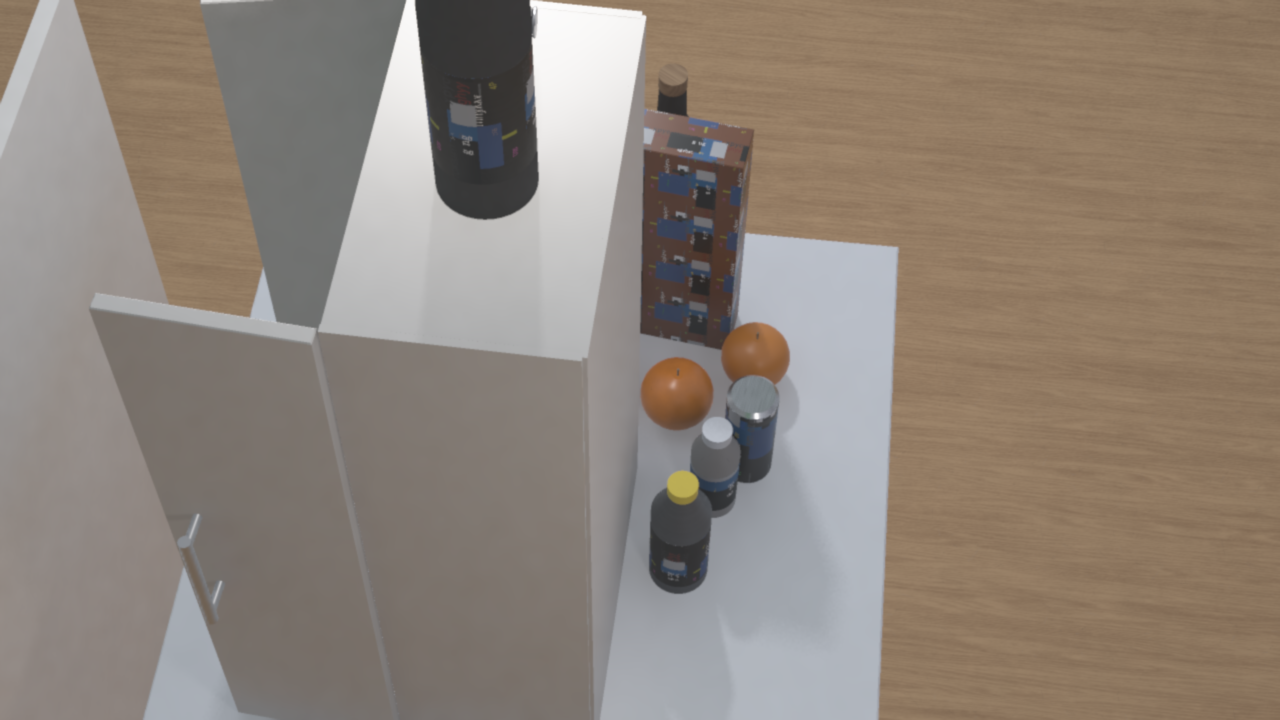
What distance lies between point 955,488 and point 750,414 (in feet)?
3.120

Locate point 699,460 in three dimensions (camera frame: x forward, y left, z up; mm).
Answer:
(2012, -60, -101)

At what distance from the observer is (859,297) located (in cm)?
225.0

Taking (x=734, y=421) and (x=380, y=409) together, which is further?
(x=734, y=421)

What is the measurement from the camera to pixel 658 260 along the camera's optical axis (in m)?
2.099

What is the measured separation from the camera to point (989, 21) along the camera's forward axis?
11.146ft

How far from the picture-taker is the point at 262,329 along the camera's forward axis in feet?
4.554

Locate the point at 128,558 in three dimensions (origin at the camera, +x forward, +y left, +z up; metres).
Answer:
(2.495, 0.637, -0.247)

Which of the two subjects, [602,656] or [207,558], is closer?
[207,558]

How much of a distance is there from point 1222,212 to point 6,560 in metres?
1.972

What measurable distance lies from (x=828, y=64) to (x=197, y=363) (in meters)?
2.069

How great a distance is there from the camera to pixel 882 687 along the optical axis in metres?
2.703

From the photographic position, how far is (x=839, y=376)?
7.182ft

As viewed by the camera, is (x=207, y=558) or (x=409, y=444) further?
(x=207, y=558)

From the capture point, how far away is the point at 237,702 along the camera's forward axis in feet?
6.351

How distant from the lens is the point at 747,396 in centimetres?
201.3

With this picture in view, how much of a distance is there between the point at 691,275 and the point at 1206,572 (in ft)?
3.574

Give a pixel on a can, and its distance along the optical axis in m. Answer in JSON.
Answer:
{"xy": [753, 424], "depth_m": 2.011}
